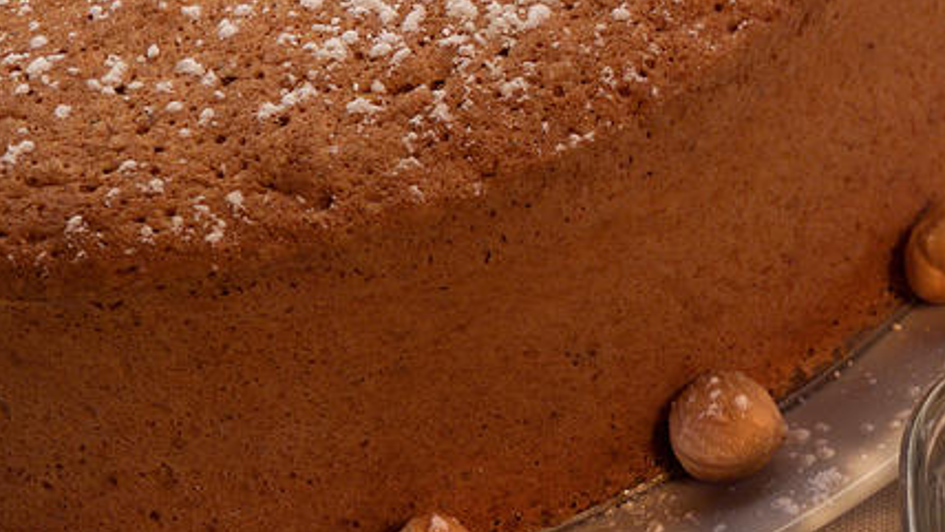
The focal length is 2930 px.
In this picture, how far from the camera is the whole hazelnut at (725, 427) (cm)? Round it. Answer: 34
